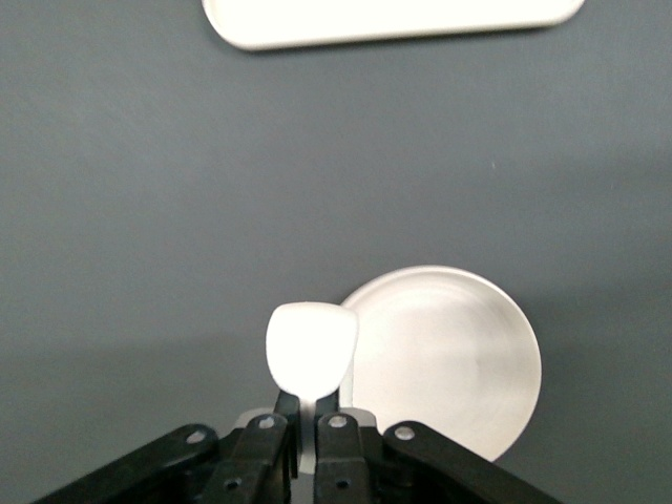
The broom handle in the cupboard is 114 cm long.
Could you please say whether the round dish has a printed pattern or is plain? Plain, no printed pattern
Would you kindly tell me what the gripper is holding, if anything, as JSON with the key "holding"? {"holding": "white spatula"}
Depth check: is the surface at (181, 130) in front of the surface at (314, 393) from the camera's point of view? No.
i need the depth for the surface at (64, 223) 34.6 cm.
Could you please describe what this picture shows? A black gripper holds a white spatula beside a round white dish on a grey surface, with part of another white object with rounded corners at the top edge.
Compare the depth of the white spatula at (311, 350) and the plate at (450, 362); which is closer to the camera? The white spatula.
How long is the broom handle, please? 114 cm
